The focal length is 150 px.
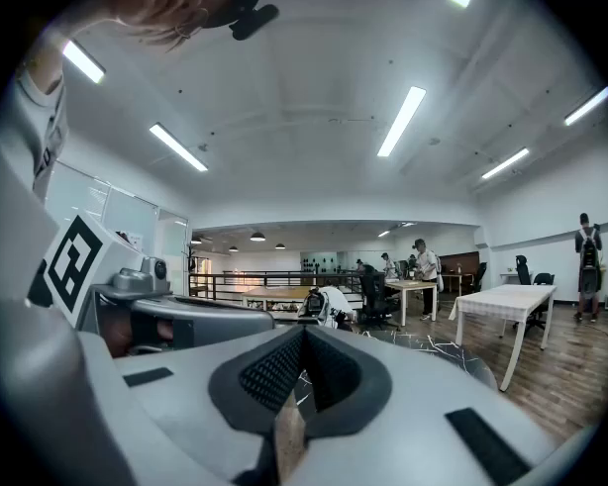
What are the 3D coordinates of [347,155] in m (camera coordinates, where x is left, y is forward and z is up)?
(-0.865, 2.758, 1.781)

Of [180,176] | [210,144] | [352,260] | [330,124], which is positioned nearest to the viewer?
[330,124]

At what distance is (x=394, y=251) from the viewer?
440.4 cm

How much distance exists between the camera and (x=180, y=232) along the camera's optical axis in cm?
296.1

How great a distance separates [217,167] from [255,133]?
1.356 m

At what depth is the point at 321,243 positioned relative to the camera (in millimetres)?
4443

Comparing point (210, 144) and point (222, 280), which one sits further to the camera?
point (222, 280)

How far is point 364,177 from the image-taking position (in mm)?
3152

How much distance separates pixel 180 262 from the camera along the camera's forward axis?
2.843 meters

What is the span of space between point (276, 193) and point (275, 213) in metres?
0.450

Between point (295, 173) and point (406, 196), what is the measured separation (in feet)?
8.714

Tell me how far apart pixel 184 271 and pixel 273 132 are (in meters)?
3.418

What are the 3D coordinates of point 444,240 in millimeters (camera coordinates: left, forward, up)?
(-4493, 3744, 152)

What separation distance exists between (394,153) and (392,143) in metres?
1.174

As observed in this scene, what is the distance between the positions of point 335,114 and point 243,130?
1.564 meters

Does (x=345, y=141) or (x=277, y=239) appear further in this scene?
(x=277, y=239)

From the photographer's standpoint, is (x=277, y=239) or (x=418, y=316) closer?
(x=418, y=316)

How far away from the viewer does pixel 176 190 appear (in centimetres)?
272.9

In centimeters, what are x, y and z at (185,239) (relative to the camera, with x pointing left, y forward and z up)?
(277.7, 300.4, 12.2)

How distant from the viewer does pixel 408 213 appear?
3.001 metres

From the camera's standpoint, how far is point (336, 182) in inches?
123.38

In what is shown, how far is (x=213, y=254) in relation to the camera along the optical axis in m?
4.187

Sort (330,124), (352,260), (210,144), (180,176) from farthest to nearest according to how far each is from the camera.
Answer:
(352,260) > (180,176) > (210,144) > (330,124)
